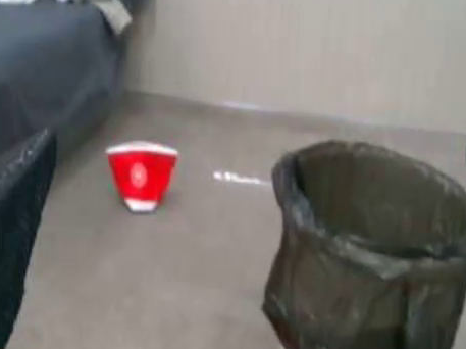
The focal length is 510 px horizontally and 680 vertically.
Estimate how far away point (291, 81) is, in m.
1.561
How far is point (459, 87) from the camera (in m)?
1.489
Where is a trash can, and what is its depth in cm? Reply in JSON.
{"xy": [369, 305], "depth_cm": 54.0}
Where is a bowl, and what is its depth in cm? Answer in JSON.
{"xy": [143, 177], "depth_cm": 105.3}
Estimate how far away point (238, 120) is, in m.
1.520
